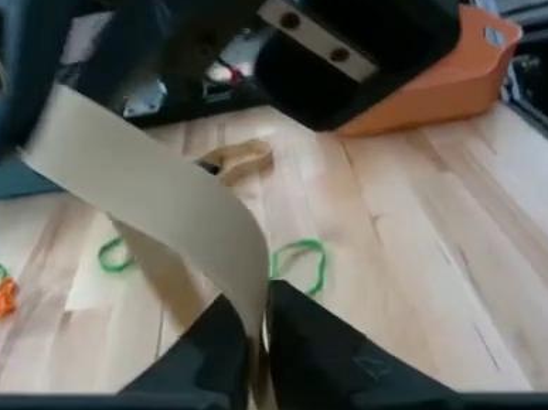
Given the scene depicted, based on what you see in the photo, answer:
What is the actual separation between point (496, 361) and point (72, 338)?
288 millimetres

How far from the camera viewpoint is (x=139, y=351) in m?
0.316

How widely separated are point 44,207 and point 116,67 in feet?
1.506

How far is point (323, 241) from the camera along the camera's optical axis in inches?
15.30

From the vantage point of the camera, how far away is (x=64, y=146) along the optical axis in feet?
0.256

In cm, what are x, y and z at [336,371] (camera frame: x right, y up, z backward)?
(0.9, -2.3, -6.5)

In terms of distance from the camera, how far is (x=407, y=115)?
50.3 cm

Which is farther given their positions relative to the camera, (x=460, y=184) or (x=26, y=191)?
(x=26, y=191)

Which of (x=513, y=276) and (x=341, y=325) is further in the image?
(x=513, y=276)

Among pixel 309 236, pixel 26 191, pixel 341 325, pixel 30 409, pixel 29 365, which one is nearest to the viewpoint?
pixel 30 409

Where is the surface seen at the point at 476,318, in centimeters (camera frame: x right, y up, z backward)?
(12.9, -7.4, -30.9)

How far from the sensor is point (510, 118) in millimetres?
507

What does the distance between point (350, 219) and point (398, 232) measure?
0.137 feet

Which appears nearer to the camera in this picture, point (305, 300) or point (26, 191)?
point (305, 300)

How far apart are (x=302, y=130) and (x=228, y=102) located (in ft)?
0.418

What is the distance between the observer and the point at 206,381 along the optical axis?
0.060m

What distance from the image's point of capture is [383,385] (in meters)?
0.061

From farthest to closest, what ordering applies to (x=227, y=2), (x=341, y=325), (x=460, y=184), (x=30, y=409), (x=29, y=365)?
(x=460, y=184), (x=29, y=365), (x=227, y=2), (x=341, y=325), (x=30, y=409)

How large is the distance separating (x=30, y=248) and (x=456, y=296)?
1.255ft

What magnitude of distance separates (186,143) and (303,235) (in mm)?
238

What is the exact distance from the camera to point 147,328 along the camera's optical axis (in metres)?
0.333

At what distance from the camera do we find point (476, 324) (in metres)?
0.306

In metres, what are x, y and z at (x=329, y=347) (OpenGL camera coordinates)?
(0.008, -0.022, -0.073)
